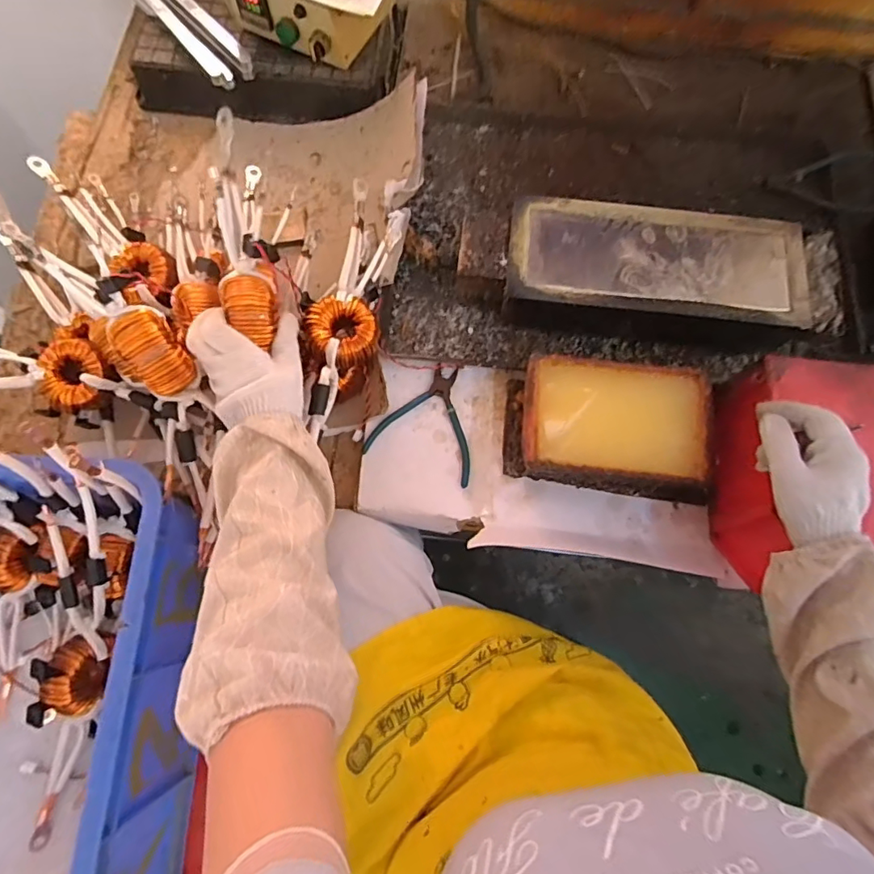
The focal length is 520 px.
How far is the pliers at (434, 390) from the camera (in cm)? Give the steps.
Edges: (363, 454), (458, 368)
True size across the line of sight ≈ 15.3 cm
Size in the image = √((458 − 363)² + (454 − 368)²) = 128 px
Depth = focal length × true size ÷ size in the image = 520 × 15.3 ÷ 128 = 62.2 cm
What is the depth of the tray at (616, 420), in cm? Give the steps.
Edges: (520, 429), (711, 429)
True size across the line of sight ≈ 21.7 cm
Size in the image = 711 − 520 = 191 px
Depth = focal length × true size ÷ size in the image = 520 × 21.7 ÷ 191 = 59.1 cm
